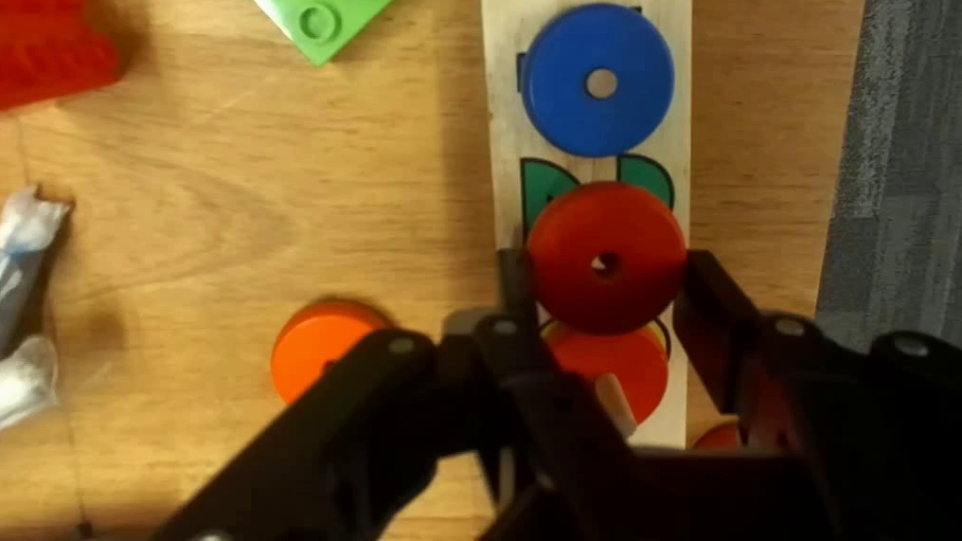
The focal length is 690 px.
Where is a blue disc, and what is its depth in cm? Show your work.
Position in the image: (597, 37)
Edges: (521, 80), (673, 80)
Apparent span = 673 - 521 = 152 px
Physical span ≈ 3.8 cm
Distance = focal length · physical span / apparent span = 690 · 3.8 / 152 = 17.2 cm
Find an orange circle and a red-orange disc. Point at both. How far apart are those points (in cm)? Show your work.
Orange circle: at (329, 326), depth ≈ 20.0 cm
Red-orange disc: at (606, 239), depth ≈ 16.0 cm
Gap across the image ≈ 7.8 cm
Depth gap = 20.0 - 16.0 = 4.0 cm
Distance = √(gap across the image² + depth gap²) = √(7.8² + 4.0²) = 8.8 cm
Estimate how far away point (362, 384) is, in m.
0.108
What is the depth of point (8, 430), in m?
0.212
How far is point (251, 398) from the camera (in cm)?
21.4
